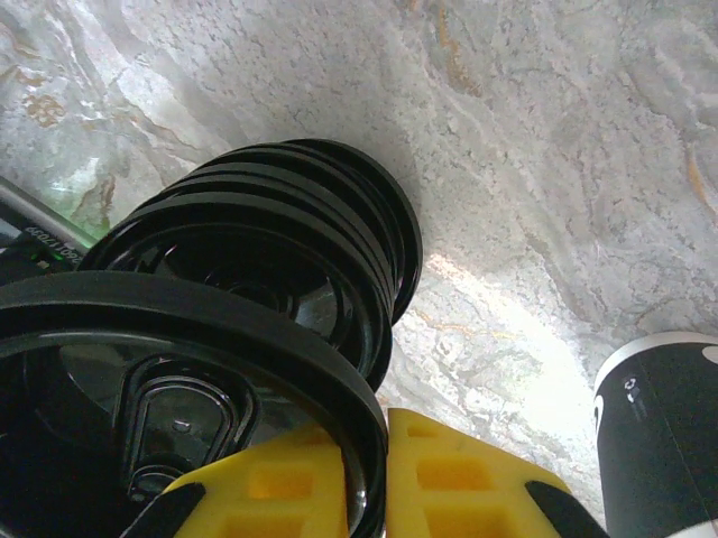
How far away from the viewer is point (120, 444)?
0.317ft

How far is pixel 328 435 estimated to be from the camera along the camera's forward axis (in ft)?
0.255

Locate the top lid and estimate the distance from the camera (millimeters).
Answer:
(168,336), 64 millimeters

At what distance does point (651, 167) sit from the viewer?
15.6 centimetres

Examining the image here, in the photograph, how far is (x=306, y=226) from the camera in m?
0.105

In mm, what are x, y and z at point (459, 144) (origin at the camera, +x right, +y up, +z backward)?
(39, 49, -171)

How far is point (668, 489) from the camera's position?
115mm

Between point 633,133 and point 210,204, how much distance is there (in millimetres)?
145

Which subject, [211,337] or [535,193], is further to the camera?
[535,193]

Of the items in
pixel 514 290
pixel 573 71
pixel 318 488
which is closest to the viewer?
pixel 318 488

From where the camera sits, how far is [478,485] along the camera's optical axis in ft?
0.227

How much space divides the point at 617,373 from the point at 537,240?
2.39 inches

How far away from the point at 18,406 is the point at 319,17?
0.158 meters

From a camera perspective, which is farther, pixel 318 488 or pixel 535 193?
pixel 535 193

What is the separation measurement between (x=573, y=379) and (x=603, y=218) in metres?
0.076

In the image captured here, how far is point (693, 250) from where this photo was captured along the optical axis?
163mm

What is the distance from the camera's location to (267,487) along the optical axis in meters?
0.070

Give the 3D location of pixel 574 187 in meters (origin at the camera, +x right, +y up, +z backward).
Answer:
(0.082, 0.031, -0.166)
